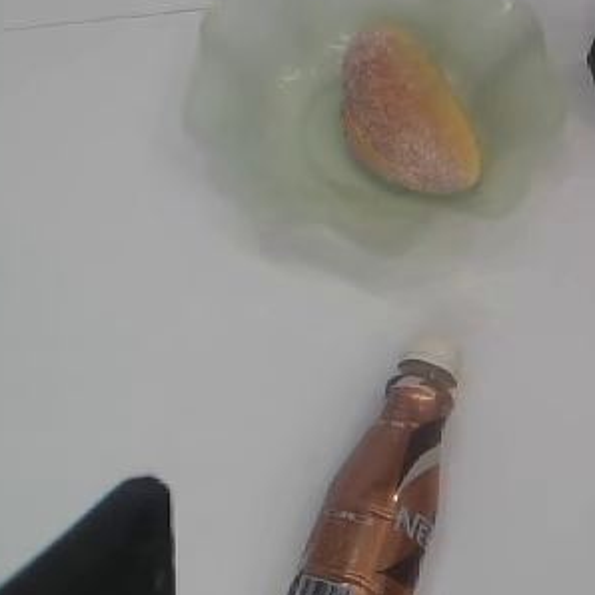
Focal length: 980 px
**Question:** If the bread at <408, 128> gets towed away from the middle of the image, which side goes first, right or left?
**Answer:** right

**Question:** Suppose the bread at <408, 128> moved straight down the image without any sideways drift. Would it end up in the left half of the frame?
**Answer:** no

